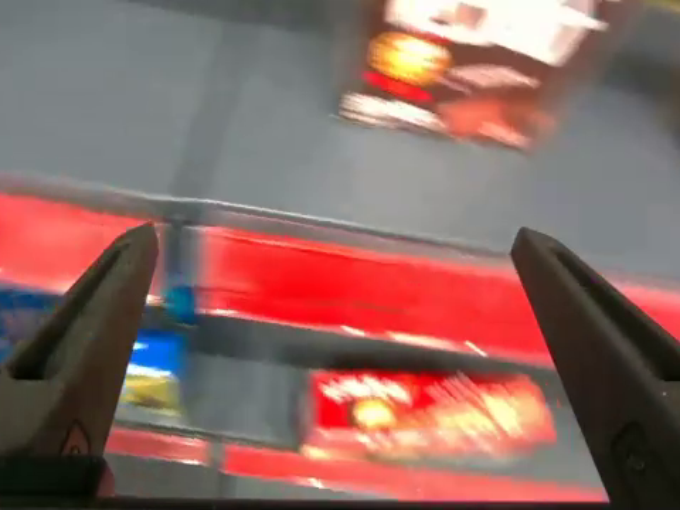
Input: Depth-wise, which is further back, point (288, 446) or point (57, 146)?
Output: point (288, 446)
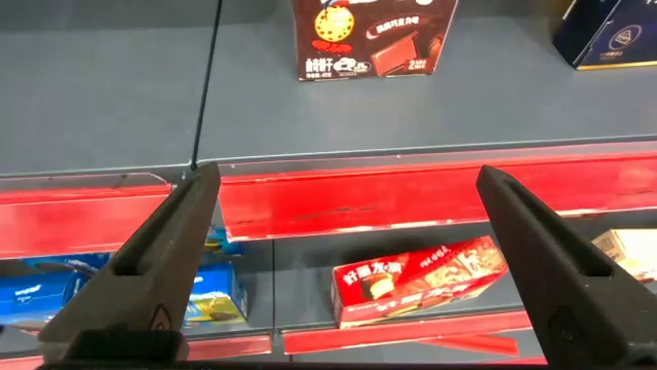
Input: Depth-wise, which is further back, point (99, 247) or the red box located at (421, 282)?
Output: the red box located at (421, 282)
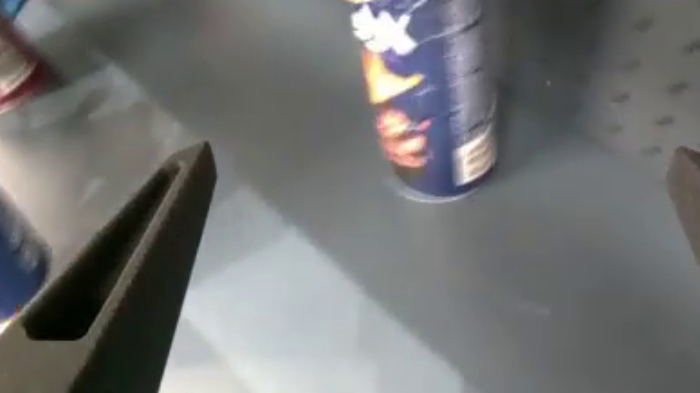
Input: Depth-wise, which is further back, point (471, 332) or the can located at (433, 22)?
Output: point (471, 332)
